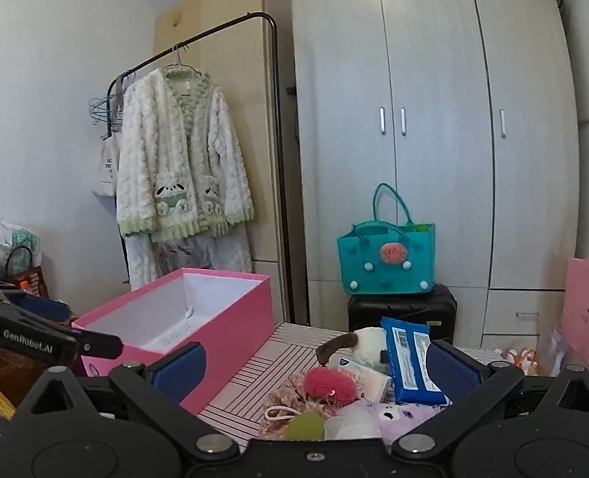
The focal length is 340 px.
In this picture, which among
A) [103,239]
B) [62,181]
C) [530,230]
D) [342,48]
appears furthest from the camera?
[103,239]

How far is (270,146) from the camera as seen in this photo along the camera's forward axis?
141.0 centimetres

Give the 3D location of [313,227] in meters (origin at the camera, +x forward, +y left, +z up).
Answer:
(1.297, -0.071, 0.044)

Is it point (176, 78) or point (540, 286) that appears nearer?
point (540, 286)

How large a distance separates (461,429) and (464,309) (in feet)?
4.148

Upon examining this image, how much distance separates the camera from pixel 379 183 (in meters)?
1.177

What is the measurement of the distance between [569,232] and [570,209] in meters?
0.084

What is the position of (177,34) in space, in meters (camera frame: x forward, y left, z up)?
(1.557, 0.646, 1.125)

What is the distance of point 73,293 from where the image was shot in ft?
4.535

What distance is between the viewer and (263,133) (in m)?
1.411

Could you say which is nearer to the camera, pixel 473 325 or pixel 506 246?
pixel 506 246

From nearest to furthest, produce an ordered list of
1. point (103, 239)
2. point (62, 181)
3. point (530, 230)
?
point (530, 230)
point (62, 181)
point (103, 239)

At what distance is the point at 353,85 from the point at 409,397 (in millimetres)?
1077

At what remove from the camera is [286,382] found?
0.422 meters

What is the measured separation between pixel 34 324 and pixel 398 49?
125.8 cm

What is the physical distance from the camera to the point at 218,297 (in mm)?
643

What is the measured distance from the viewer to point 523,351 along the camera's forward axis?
1.054 meters

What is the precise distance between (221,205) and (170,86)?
51.5cm

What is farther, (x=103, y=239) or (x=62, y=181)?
(x=103, y=239)

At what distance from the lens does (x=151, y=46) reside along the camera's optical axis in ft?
5.393

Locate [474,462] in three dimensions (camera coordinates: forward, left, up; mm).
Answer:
(44, -31, -38)

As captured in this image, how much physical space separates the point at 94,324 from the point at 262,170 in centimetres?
108.7

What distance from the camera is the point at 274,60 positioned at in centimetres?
102.9
